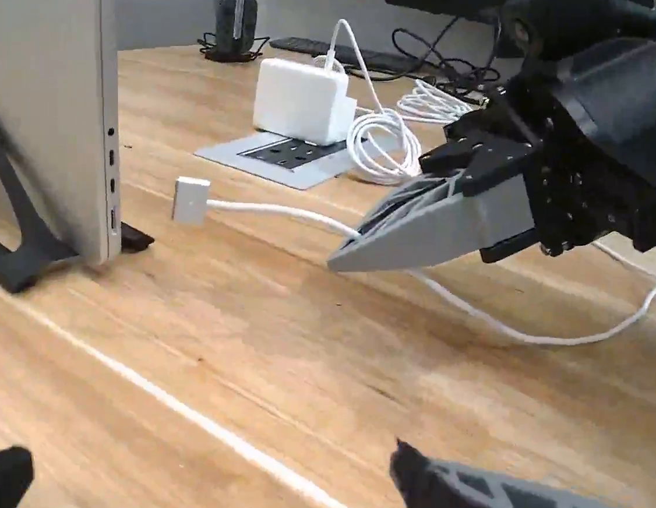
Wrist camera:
What's the range from the camera to point (271, 87) in mm? No need to be exact. Say it as you would aloud.
Answer:
six hundred four millimetres
In terms of depth, which comes first from the camera: point (304, 378) or point (303, 256)?
Answer:
point (304, 378)
Is point (465, 246) out past 100 millimetres from the camera? Return a boolean.
Answer:
true
